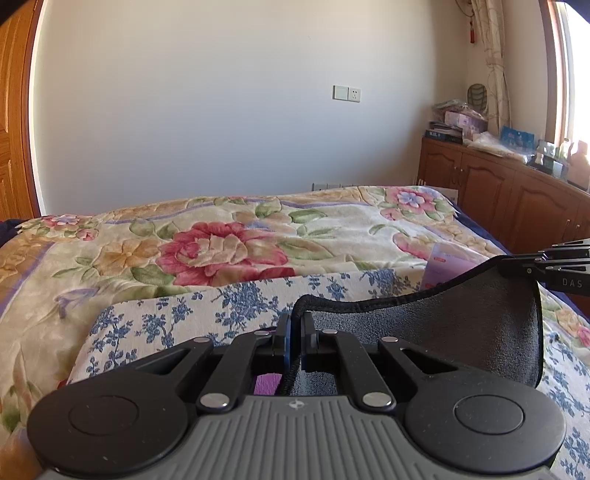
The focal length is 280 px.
nearer to lens (the point at 444,192 / the dark grey towel @ 443,332) - the dark grey towel @ 443,332
viewer distance to the wooden cabinet @ 498,185 - 1048 mm
depth reading for the floral blanket @ 221,251 - 523 mm
